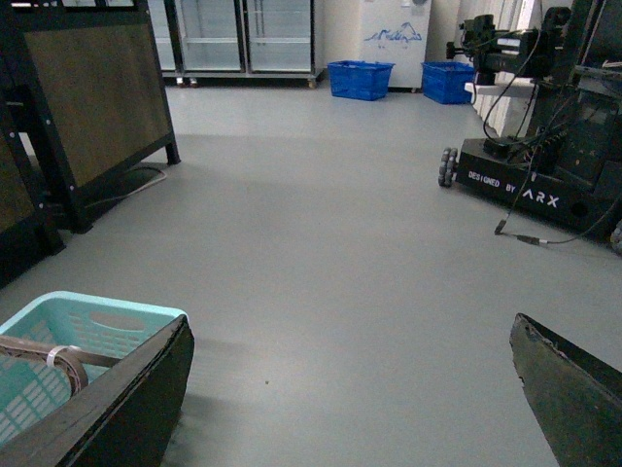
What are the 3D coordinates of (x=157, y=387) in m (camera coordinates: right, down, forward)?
(-0.033, 0.032, 0.082)

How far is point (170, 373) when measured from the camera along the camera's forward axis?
8.6cm

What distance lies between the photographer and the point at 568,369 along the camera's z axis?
0.258 ft

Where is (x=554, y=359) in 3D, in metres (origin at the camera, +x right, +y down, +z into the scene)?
(0.052, 0.026, 0.082)

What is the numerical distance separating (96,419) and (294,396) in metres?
0.715

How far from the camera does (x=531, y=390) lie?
9.0cm

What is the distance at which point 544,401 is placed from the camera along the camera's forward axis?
0.279 ft

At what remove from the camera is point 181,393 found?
9.2 centimetres

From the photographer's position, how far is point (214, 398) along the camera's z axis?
2.384 ft

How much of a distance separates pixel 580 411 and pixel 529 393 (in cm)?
1.5

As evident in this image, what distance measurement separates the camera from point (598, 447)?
0.239ft

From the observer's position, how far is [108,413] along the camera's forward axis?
0.069 metres

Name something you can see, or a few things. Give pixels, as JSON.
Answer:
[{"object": "basket", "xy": [96, 317]}]
